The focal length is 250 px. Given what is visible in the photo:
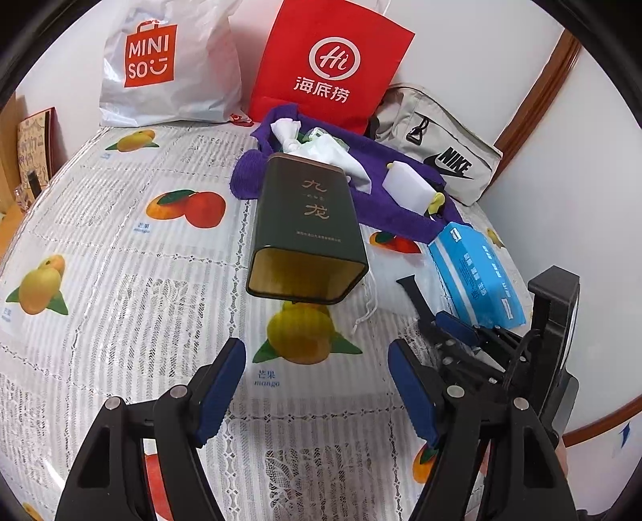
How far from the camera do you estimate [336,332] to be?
0.656 feet

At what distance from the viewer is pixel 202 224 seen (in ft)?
0.69

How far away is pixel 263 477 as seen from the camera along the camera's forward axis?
0.386 feet

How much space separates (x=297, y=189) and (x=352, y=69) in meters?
0.32

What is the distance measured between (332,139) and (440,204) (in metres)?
0.23

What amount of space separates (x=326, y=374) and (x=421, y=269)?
18.8 cm

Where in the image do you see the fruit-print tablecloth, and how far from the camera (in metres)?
(120, 280), 0.152 metres

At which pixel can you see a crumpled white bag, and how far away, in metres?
[321, 148], 0.249 metres

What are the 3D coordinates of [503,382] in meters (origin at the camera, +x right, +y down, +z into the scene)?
(0.139, 0.077, 0.133)

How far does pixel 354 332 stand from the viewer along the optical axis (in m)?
0.21

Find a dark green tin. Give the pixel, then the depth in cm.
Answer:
[307,224], 16.5 cm

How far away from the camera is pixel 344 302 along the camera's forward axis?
8.65 inches

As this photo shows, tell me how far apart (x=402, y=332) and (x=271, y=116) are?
0.35m

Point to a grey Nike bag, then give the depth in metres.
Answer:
(437, 152), 0.411 metres

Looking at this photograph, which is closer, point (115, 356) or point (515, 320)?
point (115, 356)

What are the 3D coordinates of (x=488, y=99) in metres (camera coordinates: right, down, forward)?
(0.490, -0.510, 0.430)

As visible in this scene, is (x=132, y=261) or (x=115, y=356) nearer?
(x=115, y=356)

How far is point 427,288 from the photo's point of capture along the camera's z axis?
274 millimetres

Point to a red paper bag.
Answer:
(329, 64)

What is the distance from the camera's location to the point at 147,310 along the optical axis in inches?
5.92

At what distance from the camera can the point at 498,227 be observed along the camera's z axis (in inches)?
24.71

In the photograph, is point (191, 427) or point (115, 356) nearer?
point (191, 427)

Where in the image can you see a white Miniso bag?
(168, 64)
